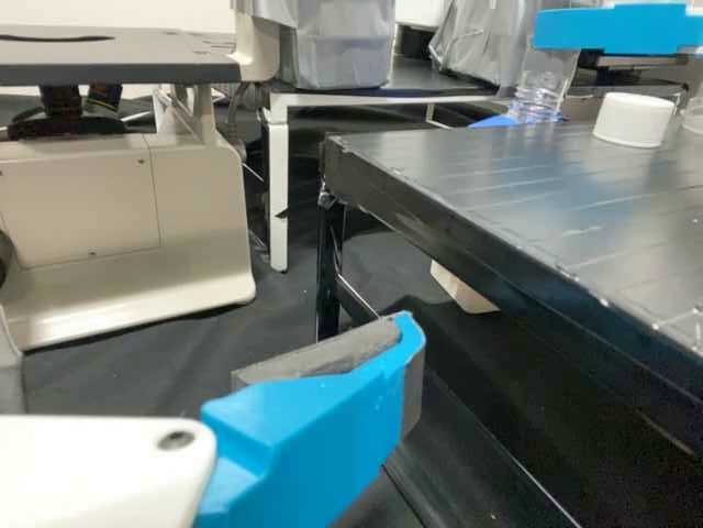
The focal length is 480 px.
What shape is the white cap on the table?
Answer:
It is a short cylinder.
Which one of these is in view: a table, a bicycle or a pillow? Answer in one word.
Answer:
Table
Say the depth of the bottle at <537, 92>. A rough figure will do.
Answer:
The depth is 0.34 m.
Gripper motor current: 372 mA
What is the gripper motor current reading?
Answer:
372 mA
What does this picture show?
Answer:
A blue and white gripper is next to a black table with a white cap and a clear plastic bottle on it, with pale equipment and another table behind.
